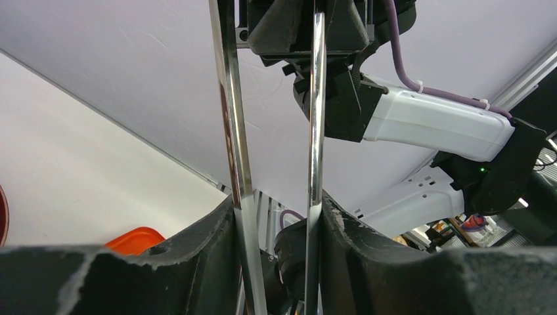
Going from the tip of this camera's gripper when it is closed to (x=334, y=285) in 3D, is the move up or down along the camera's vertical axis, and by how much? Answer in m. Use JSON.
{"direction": "down", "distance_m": 0.020}

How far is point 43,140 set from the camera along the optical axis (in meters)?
0.42

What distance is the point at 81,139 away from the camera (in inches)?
18.37

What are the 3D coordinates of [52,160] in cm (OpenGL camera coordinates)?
(-32.8, -0.3, -40.1)

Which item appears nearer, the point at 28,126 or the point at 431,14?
the point at 28,126

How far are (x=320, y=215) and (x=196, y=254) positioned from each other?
54 millimetres

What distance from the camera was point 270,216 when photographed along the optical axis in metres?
0.67

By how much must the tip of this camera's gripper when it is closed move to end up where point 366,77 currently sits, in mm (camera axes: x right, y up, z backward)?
(85, 100, -134)

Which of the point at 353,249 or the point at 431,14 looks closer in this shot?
the point at 353,249

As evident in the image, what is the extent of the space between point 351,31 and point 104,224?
0.40 m

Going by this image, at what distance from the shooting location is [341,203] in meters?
0.75

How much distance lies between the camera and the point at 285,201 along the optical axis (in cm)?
74.7

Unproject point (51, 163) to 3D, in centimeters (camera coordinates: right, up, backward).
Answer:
(-32.6, -0.6, -39.6)

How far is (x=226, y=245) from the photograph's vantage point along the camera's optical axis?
0.09 m

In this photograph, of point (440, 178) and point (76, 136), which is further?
point (76, 136)

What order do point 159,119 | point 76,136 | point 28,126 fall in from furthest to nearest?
point 159,119, point 76,136, point 28,126

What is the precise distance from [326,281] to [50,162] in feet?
1.49

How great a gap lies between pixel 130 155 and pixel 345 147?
45.9 cm

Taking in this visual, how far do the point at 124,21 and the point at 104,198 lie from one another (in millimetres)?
369

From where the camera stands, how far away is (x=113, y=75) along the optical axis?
60.2 centimetres

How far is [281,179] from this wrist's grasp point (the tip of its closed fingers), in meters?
0.57

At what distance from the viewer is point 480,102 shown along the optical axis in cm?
33.7

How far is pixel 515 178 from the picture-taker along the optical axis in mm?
332

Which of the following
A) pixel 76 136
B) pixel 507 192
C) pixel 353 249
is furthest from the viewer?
pixel 76 136

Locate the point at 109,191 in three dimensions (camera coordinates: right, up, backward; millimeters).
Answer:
(-261, -49, -424)

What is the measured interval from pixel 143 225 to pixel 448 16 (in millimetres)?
670

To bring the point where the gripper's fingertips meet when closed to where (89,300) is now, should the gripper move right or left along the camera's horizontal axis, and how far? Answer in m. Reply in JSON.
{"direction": "left", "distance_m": 0.020}
